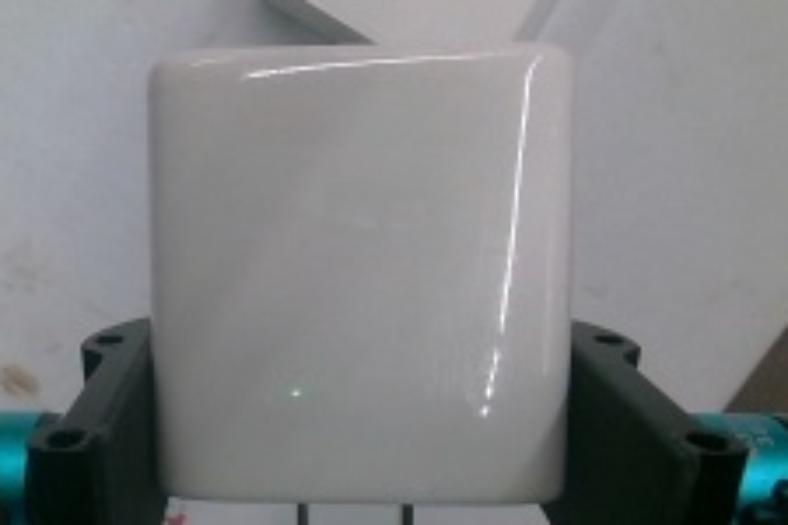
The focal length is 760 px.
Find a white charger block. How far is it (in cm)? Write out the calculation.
Location: (358, 166)
Endpoints: (360, 47), (360, 502)
Apparent span = 502 - 47 = 455 px
Physical span ≈ 5.5 cm
Distance from the camera = focal length × physical span / apparent span = 760 × 5.5 / 455 = 9.2 cm
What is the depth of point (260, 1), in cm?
26.3
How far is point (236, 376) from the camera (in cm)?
9.4
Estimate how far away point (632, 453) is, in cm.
8.2
